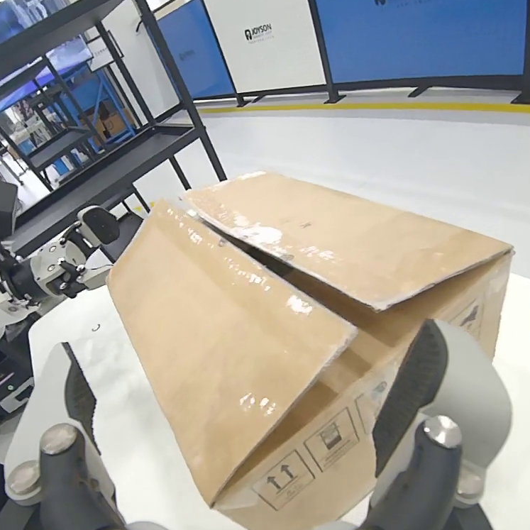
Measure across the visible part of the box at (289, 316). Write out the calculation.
Physical size ≈ 23.4 cm
Edge pixels: (177, 442), (389, 207)
Size in the image = sqrt((389 - 177)^2 + (442 - 207)^2) = 316 px
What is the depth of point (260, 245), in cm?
26.7
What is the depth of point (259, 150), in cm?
264.4
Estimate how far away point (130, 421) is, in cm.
45.8
